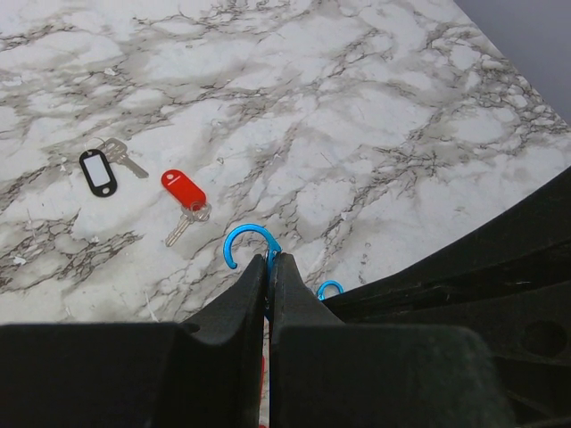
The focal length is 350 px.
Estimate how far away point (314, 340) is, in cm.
3.2
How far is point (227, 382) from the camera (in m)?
0.052
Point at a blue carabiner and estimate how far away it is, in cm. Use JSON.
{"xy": [326, 284], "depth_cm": 31.1}
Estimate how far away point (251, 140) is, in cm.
36.0
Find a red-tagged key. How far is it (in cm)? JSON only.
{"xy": [175, 182], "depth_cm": 32.3}
